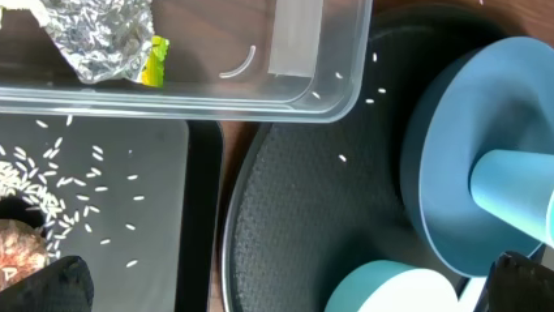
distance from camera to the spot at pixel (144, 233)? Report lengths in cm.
roughly 27.3 centimetres

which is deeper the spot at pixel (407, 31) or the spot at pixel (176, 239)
the spot at pixel (407, 31)

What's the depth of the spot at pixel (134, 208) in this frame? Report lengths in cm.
roughly 26.6 centimetres

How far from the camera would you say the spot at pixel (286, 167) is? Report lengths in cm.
roughly 30.6 centimetres

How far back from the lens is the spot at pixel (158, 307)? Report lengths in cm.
roughly 28.9 centimetres

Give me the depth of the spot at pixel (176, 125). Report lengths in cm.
roughly 26.6 centimetres

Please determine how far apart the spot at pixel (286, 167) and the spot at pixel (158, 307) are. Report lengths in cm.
roughly 12.6 centimetres

